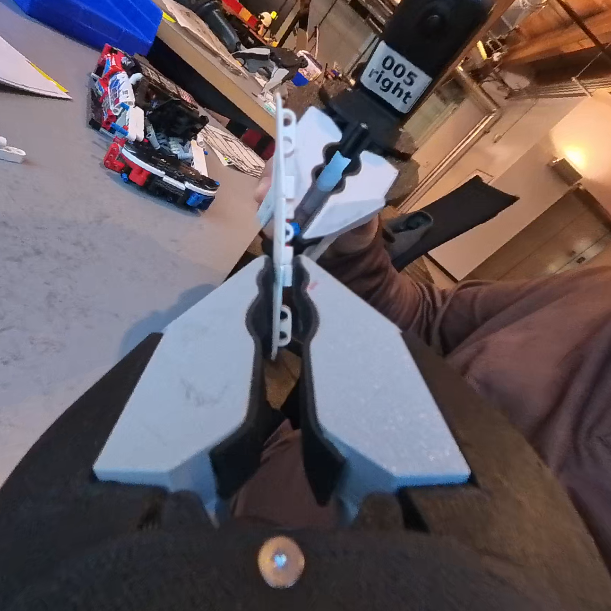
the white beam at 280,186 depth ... 13.6 centimeters.
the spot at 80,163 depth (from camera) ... 33.4 centimeters.
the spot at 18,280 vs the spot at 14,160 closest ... The spot at 18,280.
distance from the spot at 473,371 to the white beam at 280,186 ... 25.6 centimeters.
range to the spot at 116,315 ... 24.3 centimeters.
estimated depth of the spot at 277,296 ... 14.0 centimeters.
